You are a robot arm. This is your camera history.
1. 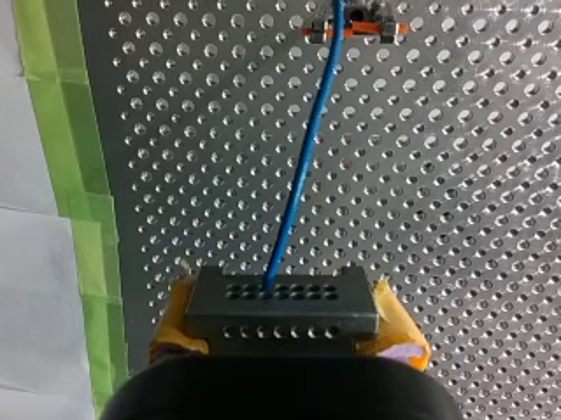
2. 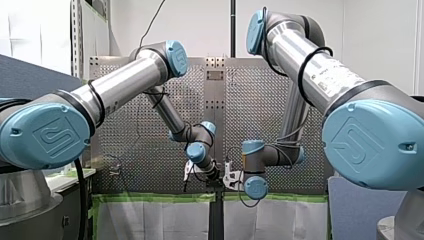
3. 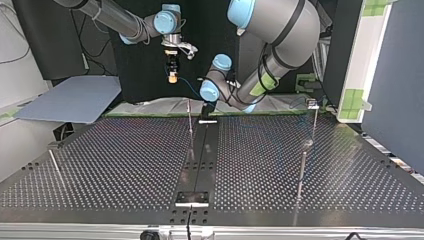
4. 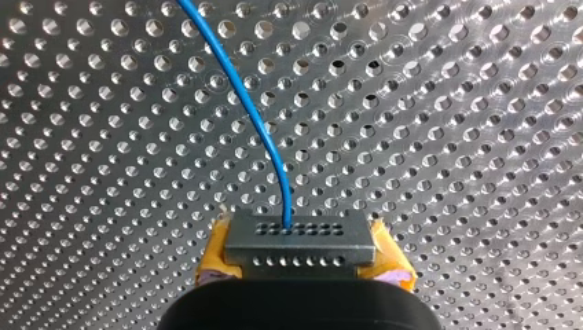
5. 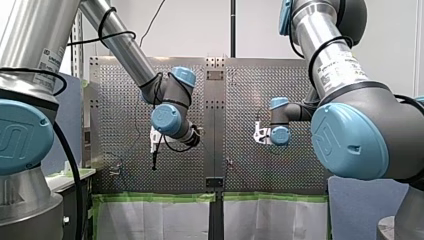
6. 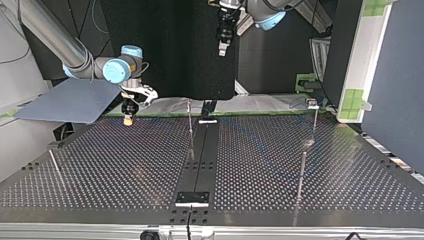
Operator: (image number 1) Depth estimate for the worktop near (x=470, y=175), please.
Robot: around 39.3 centimetres
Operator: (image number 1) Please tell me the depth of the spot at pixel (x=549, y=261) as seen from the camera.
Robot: around 41.7 centimetres
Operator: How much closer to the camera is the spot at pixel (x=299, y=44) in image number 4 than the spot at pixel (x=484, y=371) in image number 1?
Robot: 25.2 centimetres
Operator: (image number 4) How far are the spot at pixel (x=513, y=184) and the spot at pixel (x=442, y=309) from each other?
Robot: around 13.6 centimetres
